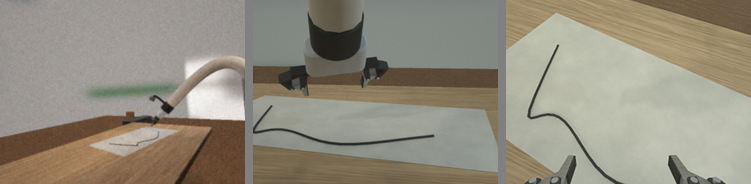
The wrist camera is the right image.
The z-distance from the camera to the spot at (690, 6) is 164 centimetres.
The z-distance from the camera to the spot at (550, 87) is 24 centimetres.
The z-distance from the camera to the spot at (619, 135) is 22 centimetres.
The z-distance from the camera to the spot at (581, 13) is 35 centimetres.
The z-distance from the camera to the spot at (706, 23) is 40 centimetres.
